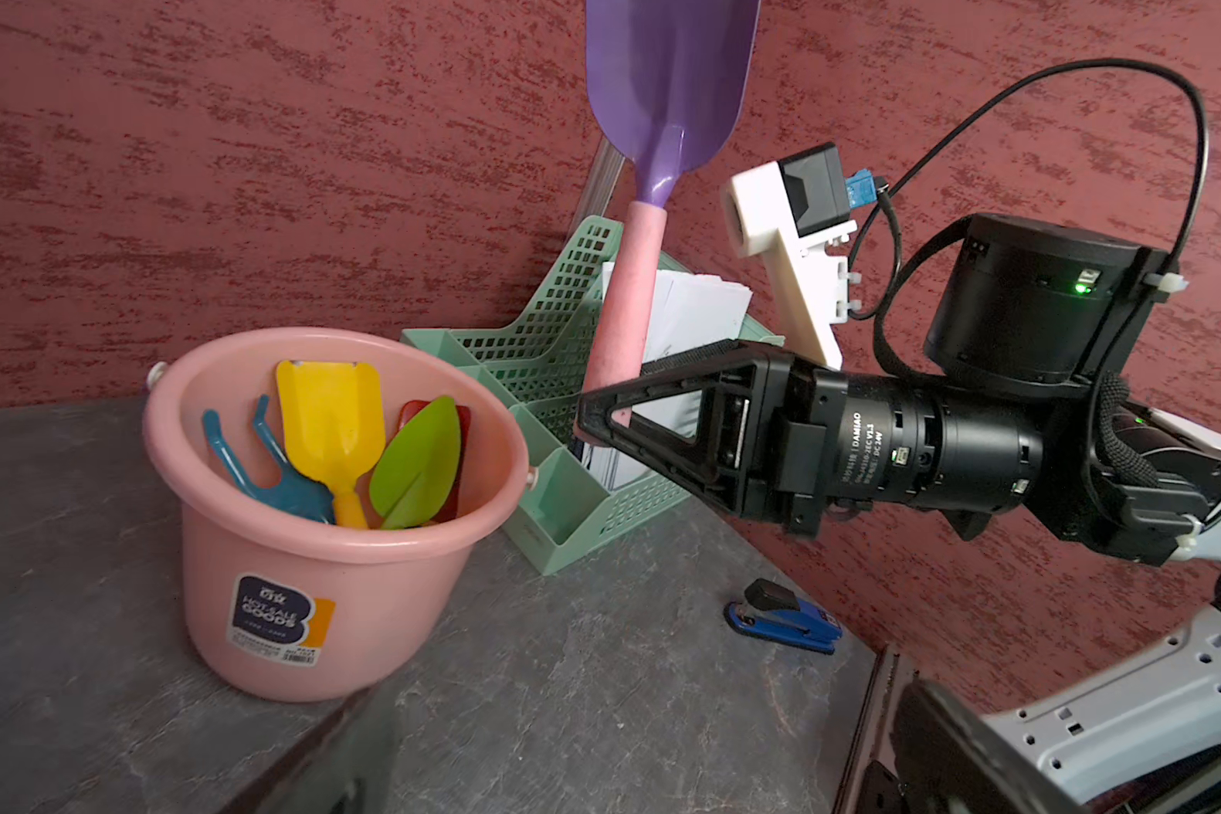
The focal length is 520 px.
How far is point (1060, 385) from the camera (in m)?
0.209
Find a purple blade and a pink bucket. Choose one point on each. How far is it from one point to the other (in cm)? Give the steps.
Purple blade: at (669, 6), depth ≈ 19.9 cm
Pink bucket: at (314, 605), depth ≈ 29.8 cm
Offset in the image plane ≈ 31.8 cm
Depth offset = 29.8 - 19.9 = 9.9 cm
Distance = √(offset in the image plane² + depth offset²) = √(31.8² + 9.9²) = 33.3 cm
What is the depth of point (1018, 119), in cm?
57.9
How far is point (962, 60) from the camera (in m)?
0.597
